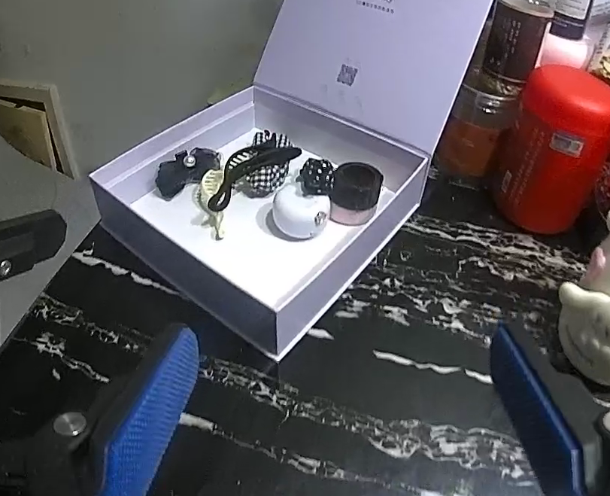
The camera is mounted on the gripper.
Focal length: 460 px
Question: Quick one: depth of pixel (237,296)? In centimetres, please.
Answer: Pixel (237,296) sits about 30.9 centimetres away.

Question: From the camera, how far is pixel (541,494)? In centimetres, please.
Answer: Around 25.1 centimetres.

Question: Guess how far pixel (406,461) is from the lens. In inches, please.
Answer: That's 10.9 inches.

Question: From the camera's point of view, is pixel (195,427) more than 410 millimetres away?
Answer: Nope

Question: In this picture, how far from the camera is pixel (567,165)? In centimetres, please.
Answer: 36.3 centimetres.

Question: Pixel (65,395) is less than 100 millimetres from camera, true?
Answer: Nope

